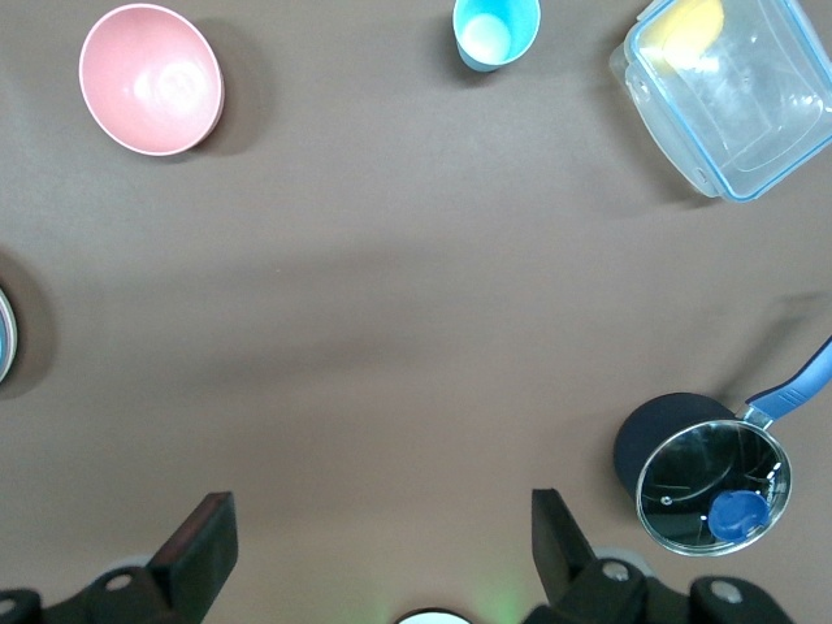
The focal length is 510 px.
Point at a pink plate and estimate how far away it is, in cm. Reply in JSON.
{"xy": [148, 68], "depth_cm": 51.5}
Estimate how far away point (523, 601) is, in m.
0.69
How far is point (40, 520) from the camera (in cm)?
66.3
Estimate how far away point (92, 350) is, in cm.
60.6
